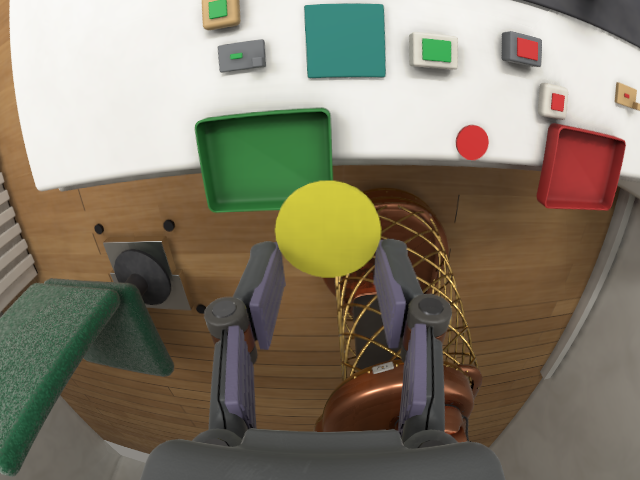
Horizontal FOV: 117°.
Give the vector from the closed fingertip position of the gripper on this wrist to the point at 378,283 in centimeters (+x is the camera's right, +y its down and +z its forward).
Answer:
(2.2, 0.2, 0.0)

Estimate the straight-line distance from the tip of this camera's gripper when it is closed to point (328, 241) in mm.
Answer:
17

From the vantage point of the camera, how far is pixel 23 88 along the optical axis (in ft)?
1.018

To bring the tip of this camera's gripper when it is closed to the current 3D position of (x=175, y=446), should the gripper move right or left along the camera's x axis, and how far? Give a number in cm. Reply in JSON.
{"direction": "left", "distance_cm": 3.2}

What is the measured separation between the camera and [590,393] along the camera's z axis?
1398mm

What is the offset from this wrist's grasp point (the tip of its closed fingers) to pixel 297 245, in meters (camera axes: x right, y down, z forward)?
(-0.014, -0.015, 0.004)

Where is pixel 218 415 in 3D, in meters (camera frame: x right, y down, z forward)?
(-0.027, 0.047, 0.072)

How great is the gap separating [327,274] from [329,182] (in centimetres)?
4.4

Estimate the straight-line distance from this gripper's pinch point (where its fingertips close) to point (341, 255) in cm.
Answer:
1.3

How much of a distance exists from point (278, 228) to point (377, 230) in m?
0.043

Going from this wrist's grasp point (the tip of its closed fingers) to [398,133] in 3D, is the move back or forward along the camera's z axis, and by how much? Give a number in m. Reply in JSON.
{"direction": "forward", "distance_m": 0.222}

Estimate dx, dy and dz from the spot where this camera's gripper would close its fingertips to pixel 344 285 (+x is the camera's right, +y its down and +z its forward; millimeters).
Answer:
(73, 126, 845)

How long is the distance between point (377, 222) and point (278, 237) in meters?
0.043

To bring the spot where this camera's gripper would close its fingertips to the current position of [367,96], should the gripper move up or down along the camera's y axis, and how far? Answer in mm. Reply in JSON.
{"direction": "up", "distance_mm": 185}

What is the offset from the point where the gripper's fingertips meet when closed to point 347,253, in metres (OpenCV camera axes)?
(0.009, -0.011, 0.005)

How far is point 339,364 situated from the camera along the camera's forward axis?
6.121 feet

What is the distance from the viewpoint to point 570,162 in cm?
35.2

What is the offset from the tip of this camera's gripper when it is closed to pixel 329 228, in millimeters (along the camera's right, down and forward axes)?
(0, -22, -1)

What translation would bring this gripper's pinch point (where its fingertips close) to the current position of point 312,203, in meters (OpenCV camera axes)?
(-0.007, -0.033, -0.006)

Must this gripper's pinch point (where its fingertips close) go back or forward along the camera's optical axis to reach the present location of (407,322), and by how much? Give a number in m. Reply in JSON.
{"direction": "back", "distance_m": 0.034}
